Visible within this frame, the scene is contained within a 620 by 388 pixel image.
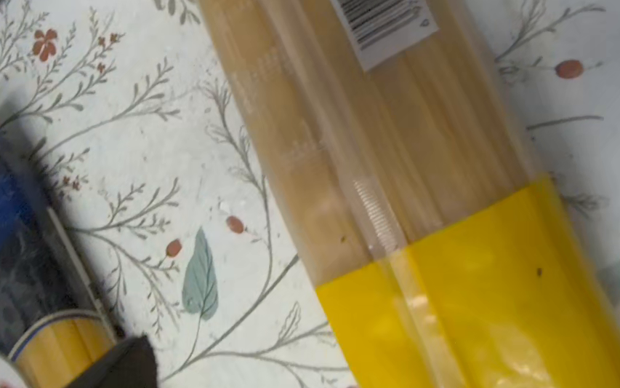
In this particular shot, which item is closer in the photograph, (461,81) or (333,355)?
(461,81)

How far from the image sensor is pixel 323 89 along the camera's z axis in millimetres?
143

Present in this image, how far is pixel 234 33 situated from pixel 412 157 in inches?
2.61

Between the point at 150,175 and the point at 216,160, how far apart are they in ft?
0.107

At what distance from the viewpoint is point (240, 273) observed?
203 millimetres

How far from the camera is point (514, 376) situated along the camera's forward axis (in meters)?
0.133

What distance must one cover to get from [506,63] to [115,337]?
186mm

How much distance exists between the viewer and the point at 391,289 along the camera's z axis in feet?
0.472

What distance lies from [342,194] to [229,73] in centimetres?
5.2

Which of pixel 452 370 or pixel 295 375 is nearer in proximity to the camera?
pixel 452 370

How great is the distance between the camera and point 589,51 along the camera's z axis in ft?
0.432

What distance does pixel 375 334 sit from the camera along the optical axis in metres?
0.149

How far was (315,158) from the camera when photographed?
14.9 cm

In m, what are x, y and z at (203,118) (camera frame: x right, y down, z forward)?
(-0.040, -0.029, 0.198)

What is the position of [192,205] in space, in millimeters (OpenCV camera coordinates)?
(-44, 2, 208)

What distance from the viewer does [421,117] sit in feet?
0.437

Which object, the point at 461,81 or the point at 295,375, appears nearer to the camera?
the point at 461,81

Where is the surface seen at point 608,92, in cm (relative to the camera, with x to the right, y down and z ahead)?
(8.9, -2.7, 13.2)

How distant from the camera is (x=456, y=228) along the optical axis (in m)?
0.134

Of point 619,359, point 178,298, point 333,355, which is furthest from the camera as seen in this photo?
point 178,298

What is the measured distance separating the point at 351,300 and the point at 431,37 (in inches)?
2.96

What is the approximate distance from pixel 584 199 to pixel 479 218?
0.040 meters

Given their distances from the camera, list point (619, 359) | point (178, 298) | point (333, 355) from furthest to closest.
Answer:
point (178, 298), point (333, 355), point (619, 359)
